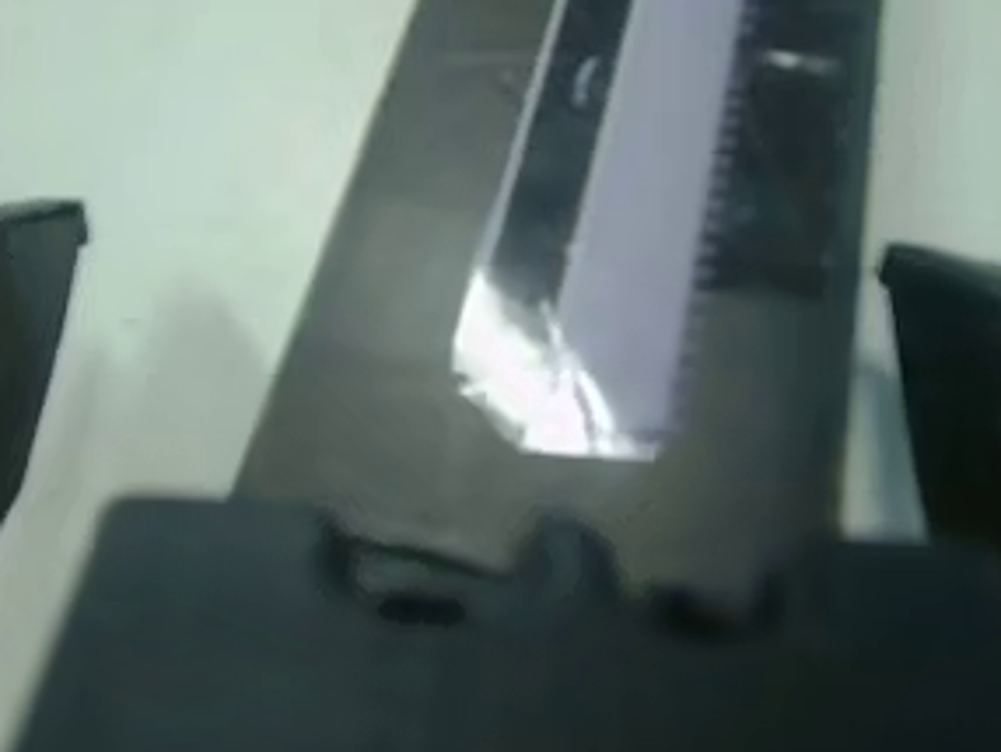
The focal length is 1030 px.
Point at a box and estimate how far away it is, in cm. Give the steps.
Position in the image: (586, 288)
Edge pixels: (368, 142), (860, 217)
Size in pixels = sqrt((860 - 368)^2 + (217 - 142)^2) = 498 px
Actual size ≈ 5.1 cm
Depth = focal length * actual size / size in pixels = 1030 * 5.1 / 498 = 10.5 cm
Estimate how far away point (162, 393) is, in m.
0.123
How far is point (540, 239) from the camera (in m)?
0.102
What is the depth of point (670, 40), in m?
0.114
